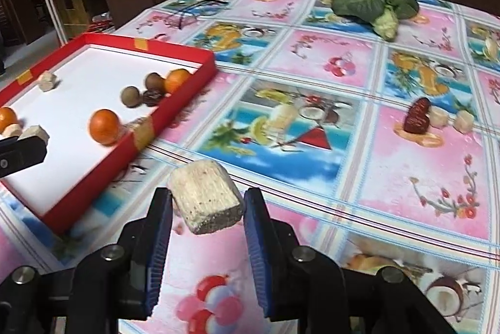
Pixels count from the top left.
Q1. Between the tray and the pale sugarcane chunk at (207, 197), which is further from where the shot was taken?
A: the tray
B: the pale sugarcane chunk
A1. A

Q2. I'd like to know the width of the pale sugarcane chunk at (207, 197). I need it in meters.
A2. 0.023 m.

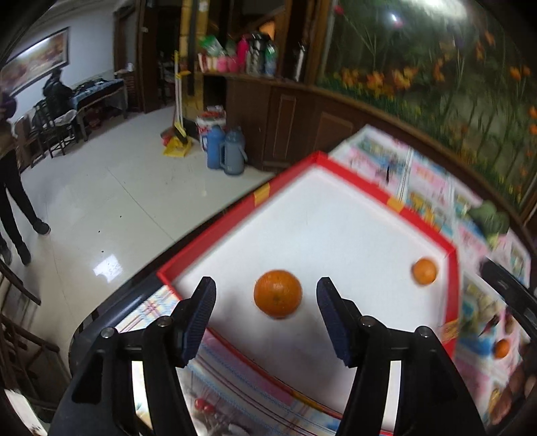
Q3. Between the red-rimmed white tray and the orange at (277, 291), which is further from where the shot was taken?
A: the orange
B: the red-rimmed white tray
A3. B

Q4. I'd like to know the width of the orange at (277, 291).
A: 0.011 m
B: 0.019 m
C: 0.034 m
D: 0.058 m
A4. C

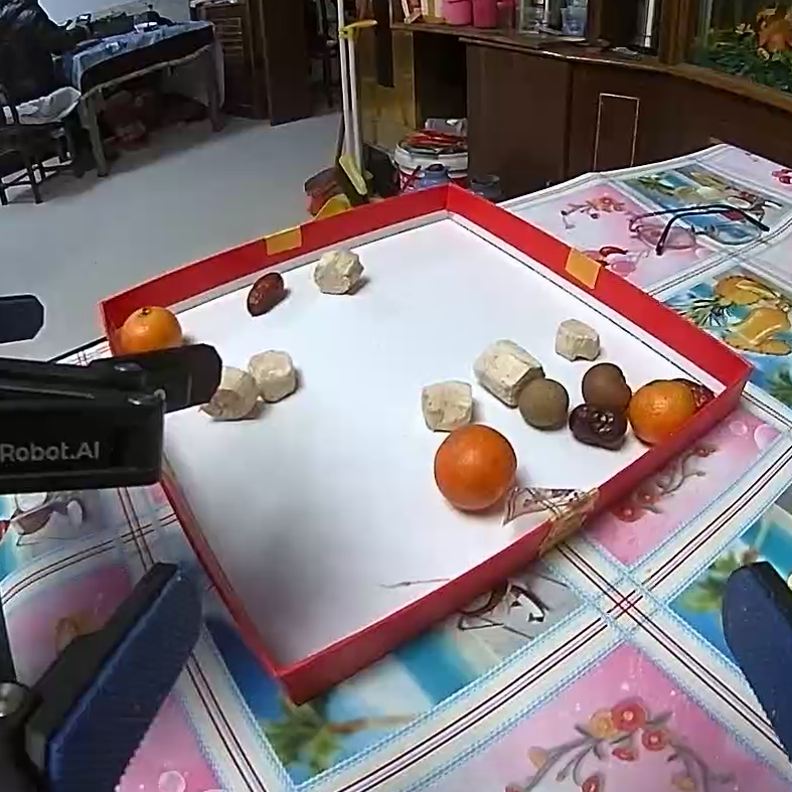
Q5. Between the small beige round fruit at (541, 404) and the tray, which is further from where the shot was taken?
A: the small beige round fruit
B: the tray
A5. A

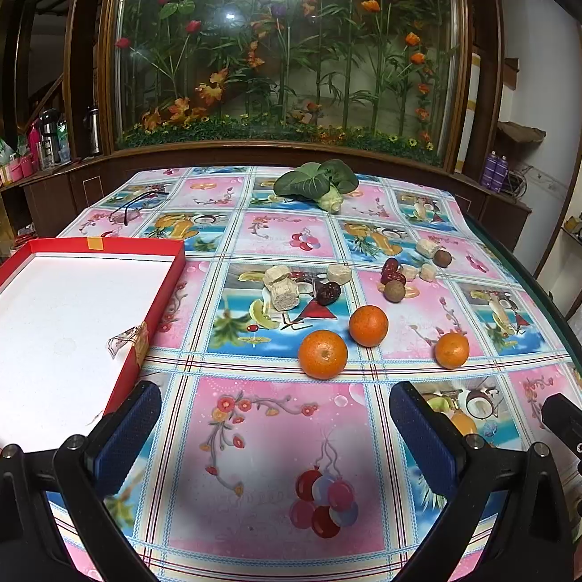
Q6. Between the beige chunk at (284, 292) and the orange at (322, 350), which is further from where the shot was taken?
A: the beige chunk
B: the orange
A6. A

